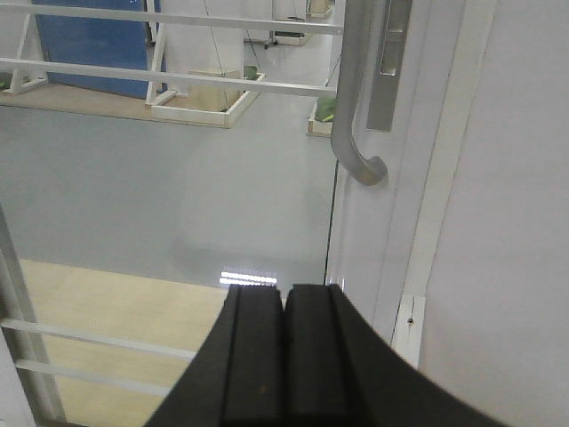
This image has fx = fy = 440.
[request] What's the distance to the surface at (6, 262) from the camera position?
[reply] 73.5 cm
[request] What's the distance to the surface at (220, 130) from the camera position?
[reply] 53.4 cm
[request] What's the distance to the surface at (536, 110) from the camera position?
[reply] 46.8 cm
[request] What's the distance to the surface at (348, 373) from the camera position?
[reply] 8.1 cm
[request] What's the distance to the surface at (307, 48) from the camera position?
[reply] 47.0 cm
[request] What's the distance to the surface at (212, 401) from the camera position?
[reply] 7.3 cm
